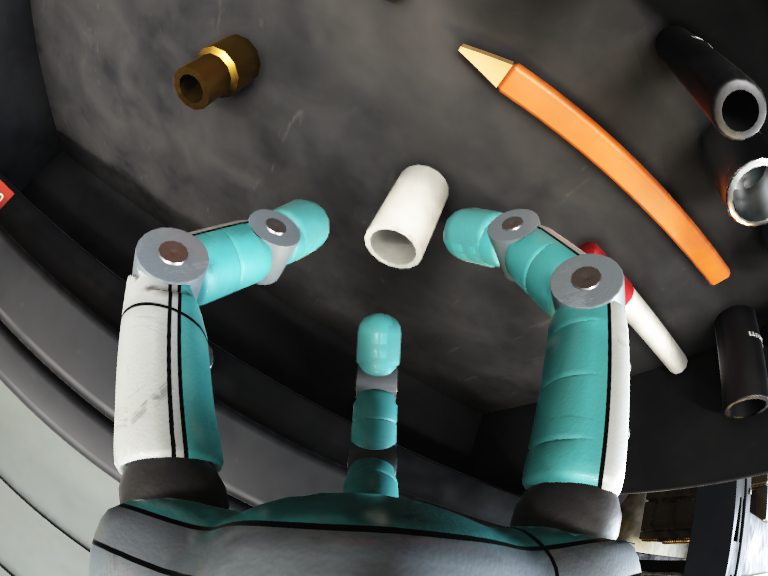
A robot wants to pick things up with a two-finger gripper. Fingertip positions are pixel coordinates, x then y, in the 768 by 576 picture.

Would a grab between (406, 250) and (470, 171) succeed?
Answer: Yes

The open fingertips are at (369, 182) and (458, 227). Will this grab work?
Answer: Yes

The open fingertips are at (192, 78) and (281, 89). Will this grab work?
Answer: Yes

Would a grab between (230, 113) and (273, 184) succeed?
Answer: No

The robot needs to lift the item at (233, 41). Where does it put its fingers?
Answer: [[206, 24], [253, 105]]

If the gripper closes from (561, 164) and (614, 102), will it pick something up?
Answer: Yes

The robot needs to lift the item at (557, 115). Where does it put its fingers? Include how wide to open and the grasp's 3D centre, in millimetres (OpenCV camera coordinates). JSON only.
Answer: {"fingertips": [[599, 194], [657, 144]], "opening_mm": 37, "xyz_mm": [104, -50, 128]}

